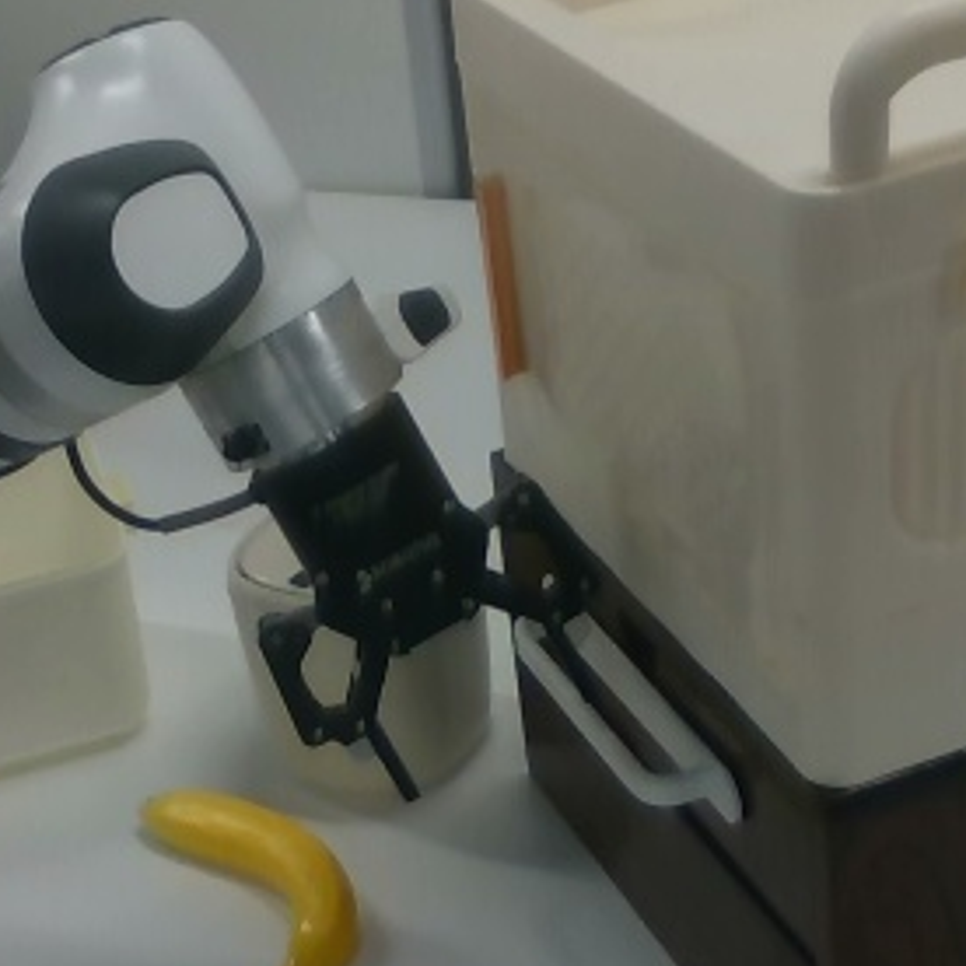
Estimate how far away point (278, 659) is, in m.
0.925
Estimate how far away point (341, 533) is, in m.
0.891
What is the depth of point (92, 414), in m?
0.821
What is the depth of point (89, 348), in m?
0.780
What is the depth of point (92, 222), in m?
0.774
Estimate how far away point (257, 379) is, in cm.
86.5
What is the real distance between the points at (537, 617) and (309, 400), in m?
0.146
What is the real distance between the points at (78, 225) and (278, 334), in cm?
11.3
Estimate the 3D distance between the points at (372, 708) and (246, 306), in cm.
18.9
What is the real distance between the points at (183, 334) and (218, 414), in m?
0.083
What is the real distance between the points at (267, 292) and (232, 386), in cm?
4.1
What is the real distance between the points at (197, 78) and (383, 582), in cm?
22.4
